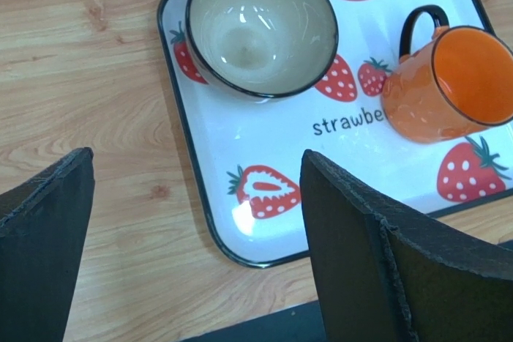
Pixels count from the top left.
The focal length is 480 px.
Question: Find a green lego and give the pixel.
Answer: not found

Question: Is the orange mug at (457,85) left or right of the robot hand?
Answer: right

